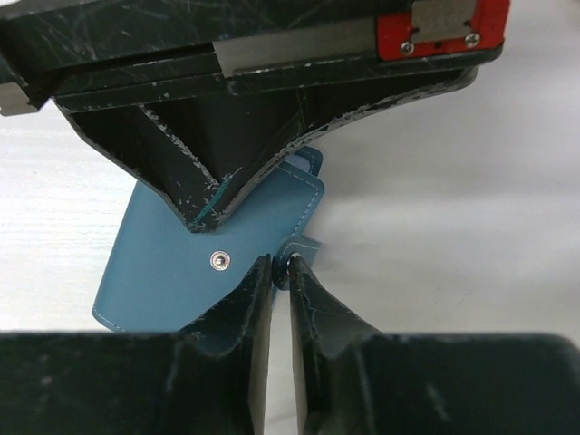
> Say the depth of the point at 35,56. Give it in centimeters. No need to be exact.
About 7 cm
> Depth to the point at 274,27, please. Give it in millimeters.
About 65 mm
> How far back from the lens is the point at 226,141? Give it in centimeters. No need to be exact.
About 12 cm
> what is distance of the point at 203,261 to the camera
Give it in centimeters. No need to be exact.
About 17 cm
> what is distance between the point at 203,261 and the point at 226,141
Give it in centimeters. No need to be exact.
About 7 cm
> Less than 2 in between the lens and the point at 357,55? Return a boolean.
False
